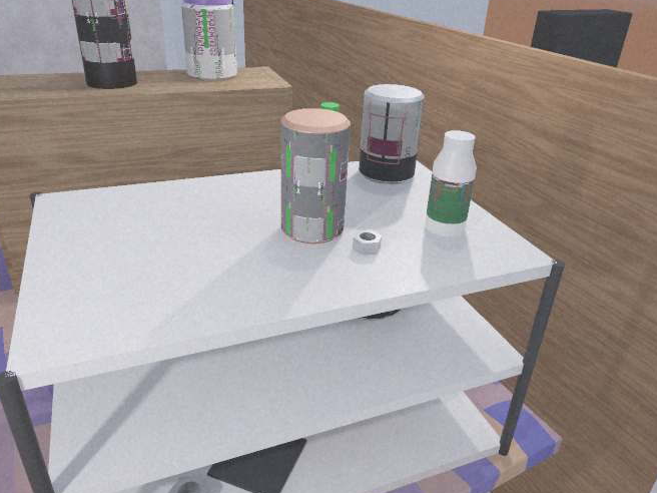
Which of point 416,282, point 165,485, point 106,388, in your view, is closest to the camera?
point 416,282

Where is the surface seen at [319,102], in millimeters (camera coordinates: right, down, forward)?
(-28, -477, 1782)

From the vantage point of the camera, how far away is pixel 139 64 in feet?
6.767

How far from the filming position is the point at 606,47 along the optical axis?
205.7 centimetres

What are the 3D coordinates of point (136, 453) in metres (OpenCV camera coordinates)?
(-0.168, 0.181, 0.480)

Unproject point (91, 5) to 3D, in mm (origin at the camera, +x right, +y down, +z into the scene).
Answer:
(-340, -347, 778)

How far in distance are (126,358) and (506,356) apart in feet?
1.340

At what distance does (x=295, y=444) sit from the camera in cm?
64.9

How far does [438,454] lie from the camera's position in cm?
64.9

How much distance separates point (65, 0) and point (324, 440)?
184.0 centimetres

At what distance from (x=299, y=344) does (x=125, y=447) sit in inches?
8.12

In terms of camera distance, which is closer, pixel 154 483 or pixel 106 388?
pixel 106 388

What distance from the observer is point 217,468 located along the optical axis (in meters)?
0.617

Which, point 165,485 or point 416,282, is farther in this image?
point 165,485

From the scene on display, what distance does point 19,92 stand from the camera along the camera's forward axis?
31.50 inches

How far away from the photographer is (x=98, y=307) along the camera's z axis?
0.444 m

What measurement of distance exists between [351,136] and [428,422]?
111.8cm

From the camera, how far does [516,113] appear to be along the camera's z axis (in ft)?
3.527

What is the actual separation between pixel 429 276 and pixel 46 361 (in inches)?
12.62

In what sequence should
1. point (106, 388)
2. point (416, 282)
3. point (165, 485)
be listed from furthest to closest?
point (165, 485), point (106, 388), point (416, 282)

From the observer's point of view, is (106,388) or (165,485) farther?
(165,485)

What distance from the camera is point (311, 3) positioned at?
1.688m

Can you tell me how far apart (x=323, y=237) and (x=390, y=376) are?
166 mm
